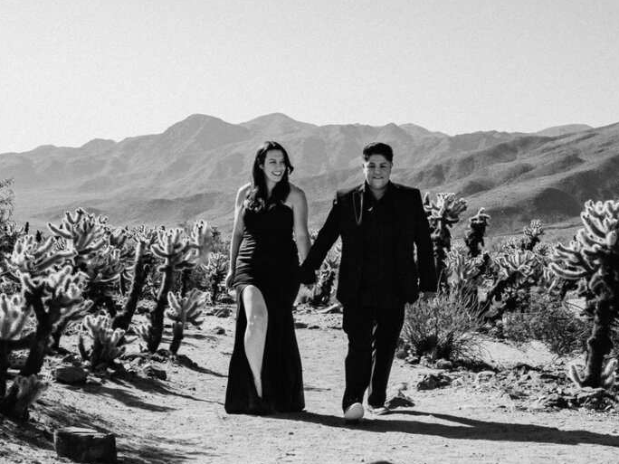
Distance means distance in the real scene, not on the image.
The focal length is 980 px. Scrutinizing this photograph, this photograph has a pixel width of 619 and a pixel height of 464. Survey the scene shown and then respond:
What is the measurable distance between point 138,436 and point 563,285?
6.71m

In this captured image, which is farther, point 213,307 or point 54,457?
point 213,307

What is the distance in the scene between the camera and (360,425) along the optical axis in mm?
7775

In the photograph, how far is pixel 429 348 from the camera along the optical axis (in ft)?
42.0

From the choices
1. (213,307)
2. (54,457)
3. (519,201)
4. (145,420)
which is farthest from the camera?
(519,201)

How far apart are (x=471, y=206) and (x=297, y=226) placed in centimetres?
7111

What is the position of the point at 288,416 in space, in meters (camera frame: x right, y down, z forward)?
(-0.17, 1.52, 8.06)

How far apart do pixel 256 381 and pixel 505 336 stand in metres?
7.70

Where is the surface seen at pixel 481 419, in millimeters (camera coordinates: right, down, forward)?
(1463, 1592, 8263)

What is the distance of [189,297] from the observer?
12420 millimetres

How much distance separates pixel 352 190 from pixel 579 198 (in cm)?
7240

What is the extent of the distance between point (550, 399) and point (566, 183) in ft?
240

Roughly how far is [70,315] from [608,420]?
15.3 feet

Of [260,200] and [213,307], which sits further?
[213,307]

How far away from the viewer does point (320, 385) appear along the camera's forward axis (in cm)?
1066

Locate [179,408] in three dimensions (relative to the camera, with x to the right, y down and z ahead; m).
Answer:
(-1.14, 1.56, 8.65)

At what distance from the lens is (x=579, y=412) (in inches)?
338

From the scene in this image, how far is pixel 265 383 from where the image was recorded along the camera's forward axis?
26.7 feet

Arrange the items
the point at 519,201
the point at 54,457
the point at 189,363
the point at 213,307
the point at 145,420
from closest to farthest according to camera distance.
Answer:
the point at 54,457, the point at 145,420, the point at 189,363, the point at 213,307, the point at 519,201

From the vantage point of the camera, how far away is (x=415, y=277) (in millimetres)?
7891

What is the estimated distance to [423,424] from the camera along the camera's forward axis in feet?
26.1

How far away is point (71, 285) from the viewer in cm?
833

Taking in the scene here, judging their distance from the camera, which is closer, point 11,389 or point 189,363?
point 11,389
